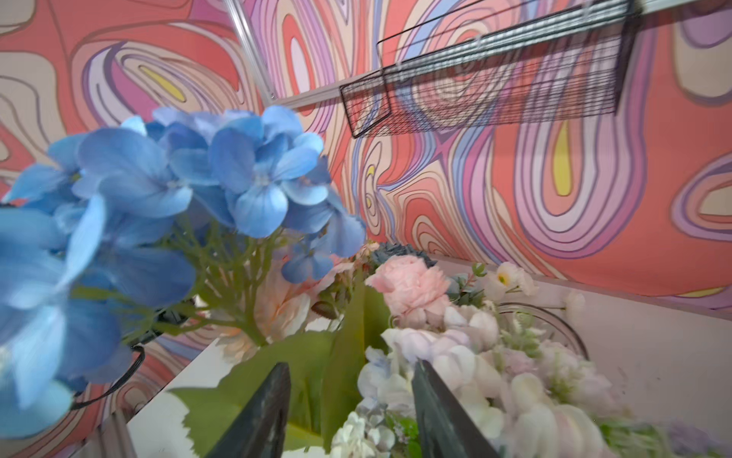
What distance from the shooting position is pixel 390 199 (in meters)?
0.764

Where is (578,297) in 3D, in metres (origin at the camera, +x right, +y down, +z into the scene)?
(0.449, 0.127, 0.503)

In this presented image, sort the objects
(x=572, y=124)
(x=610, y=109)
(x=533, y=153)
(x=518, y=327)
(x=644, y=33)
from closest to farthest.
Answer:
1. (x=518, y=327)
2. (x=644, y=33)
3. (x=610, y=109)
4. (x=572, y=124)
5. (x=533, y=153)

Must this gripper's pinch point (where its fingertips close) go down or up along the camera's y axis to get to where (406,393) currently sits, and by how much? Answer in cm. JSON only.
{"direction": "down", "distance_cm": 3.3}

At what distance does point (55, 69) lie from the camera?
0.496 metres

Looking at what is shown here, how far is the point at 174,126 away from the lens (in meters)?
0.099

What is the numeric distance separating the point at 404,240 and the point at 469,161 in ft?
1.023

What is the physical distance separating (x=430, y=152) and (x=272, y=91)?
1.765 ft

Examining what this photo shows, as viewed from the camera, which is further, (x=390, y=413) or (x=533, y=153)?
(x=533, y=153)

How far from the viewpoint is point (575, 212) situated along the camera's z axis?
1.626 feet

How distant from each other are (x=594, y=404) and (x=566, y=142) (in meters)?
0.462

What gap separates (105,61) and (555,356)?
0.865 meters

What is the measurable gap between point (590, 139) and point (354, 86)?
472 mm

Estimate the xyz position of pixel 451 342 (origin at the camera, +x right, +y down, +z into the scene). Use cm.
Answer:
(6.0, 6.4, 15.3)

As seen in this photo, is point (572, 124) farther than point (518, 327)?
Yes

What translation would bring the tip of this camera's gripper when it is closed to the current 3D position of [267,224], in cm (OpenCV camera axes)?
(-3.2, -5.2, 0.6)

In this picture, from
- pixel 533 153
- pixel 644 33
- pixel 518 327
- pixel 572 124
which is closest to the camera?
pixel 518 327

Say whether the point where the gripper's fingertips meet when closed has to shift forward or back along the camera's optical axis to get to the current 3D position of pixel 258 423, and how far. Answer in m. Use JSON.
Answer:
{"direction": "back", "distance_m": 0.030}

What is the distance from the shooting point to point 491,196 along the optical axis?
581mm

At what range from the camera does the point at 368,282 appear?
0.230 meters

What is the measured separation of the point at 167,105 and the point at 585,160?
909mm

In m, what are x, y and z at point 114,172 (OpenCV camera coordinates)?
(-0.075, -0.017, 0.081)

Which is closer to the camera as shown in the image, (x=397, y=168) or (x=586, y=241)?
(x=586, y=241)

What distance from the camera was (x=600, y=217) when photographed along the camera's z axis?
0.475 m

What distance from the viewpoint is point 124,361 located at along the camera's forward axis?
113 mm

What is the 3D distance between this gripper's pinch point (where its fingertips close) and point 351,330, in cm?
7.0

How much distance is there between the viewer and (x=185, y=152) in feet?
0.317
